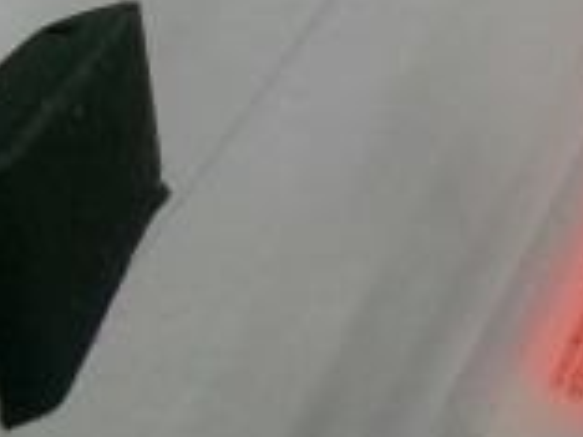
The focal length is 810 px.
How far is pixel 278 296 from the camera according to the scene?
7.08 inches

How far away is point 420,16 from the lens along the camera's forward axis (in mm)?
197

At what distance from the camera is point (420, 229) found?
179 millimetres

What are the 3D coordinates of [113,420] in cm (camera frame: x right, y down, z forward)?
(-3.6, 4.1, 17.7)

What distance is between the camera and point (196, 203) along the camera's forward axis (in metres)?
0.189

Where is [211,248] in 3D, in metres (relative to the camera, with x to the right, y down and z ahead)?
(-0.017, 0.006, 0.186)

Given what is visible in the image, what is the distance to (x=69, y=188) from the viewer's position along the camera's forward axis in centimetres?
8.9

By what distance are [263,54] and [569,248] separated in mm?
87

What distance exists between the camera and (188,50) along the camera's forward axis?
20.3 centimetres

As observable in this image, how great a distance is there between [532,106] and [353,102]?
4.2cm

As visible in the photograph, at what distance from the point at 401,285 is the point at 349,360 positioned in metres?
0.019

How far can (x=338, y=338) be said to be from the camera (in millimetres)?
175

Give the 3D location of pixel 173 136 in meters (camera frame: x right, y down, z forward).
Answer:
(-0.027, -0.020, 0.196)

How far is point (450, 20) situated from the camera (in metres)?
0.195

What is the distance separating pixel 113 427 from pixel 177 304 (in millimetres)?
27

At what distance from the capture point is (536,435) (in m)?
0.149

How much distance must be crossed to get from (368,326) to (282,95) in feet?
0.195

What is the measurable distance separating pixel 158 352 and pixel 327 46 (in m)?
0.081
